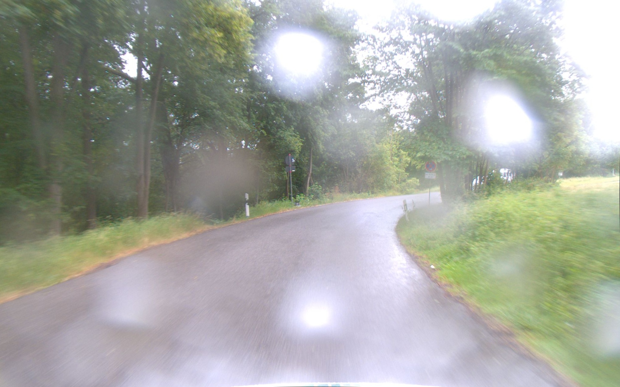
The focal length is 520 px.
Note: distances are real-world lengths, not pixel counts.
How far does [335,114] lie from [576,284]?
1468 inches

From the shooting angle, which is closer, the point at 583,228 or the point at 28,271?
the point at 583,228

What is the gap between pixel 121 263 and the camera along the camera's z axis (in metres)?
9.71

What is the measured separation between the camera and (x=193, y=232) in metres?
15.9

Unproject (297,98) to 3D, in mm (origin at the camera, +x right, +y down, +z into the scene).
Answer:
(-1078, -5489, 32563)

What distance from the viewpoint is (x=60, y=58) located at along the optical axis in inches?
663

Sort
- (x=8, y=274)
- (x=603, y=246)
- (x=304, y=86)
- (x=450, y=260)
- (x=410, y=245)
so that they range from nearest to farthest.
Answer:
(x=603, y=246), (x=8, y=274), (x=450, y=260), (x=410, y=245), (x=304, y=86)

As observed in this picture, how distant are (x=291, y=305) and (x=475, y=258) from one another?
17.0 feet

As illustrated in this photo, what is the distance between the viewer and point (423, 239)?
13.6m

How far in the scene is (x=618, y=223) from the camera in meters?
7.27

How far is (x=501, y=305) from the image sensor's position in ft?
22.6

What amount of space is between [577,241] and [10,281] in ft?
27.0

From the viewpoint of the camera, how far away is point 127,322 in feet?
19.0

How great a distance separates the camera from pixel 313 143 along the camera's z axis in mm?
39268

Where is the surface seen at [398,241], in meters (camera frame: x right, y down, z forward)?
(2.41, 1.41, 15.14)

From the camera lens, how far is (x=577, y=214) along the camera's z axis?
772 centimetres

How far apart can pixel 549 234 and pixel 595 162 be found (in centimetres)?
8208

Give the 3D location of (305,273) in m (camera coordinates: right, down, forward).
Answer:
(-0.16, 1.39, 9.12)

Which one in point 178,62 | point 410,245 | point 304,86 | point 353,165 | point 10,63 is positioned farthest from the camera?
point 353,165

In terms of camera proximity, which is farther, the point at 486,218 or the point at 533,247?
the point at 486,218

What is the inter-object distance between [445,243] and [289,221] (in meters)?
8.64

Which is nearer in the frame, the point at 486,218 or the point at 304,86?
the point at 486,218

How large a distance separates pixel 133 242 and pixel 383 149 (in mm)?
44567
